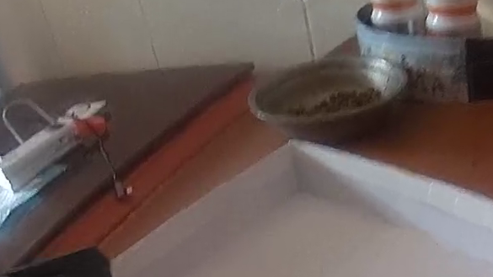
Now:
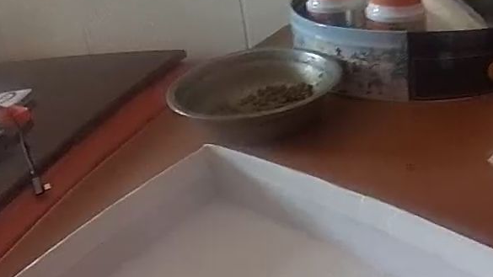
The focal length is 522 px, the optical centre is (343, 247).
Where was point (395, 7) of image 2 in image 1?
[453, 17]
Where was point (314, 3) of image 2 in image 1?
[378, 15]
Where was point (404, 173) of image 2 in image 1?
[468, 165]
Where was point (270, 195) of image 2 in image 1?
[349, 185]
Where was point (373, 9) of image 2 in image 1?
[433, 19]
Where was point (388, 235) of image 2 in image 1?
[456, 215]
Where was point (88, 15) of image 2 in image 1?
[157, 31]
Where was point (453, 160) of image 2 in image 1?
out of view
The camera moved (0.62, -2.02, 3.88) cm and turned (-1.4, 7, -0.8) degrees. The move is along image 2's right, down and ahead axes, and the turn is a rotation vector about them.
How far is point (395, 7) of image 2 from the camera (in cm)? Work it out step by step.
In image 1: (453, 17)
Lens distortion: too large to triangulate
Estimated depth: about 42.3 cm
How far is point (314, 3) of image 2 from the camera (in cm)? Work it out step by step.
In image 1: (378, 15)
Lens distortion: too large to triangulate
Estimated depth: about 46.6 cm
